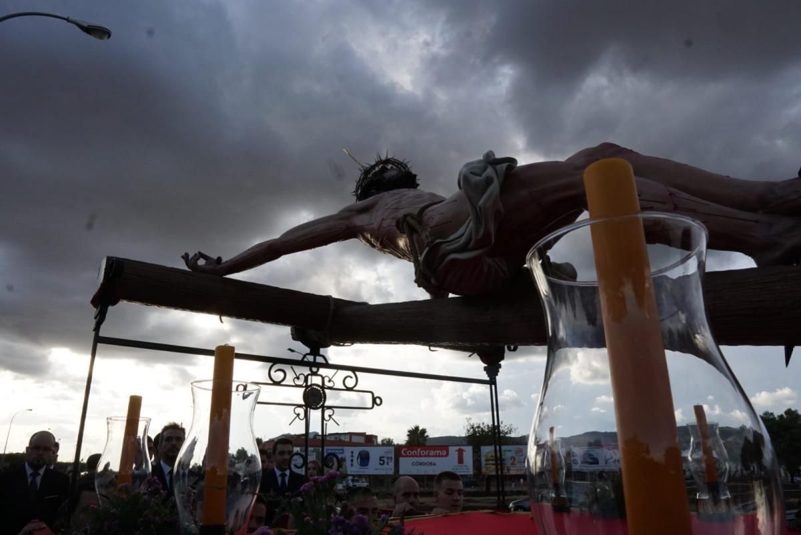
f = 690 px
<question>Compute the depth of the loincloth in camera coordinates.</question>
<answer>2.12 m.</answer>
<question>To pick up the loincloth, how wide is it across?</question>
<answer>0.34 m.</answer>
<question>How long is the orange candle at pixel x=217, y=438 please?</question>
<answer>0.33 m.</answer>
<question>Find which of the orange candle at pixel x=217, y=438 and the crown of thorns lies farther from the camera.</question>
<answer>The crown of thorns.</answer>
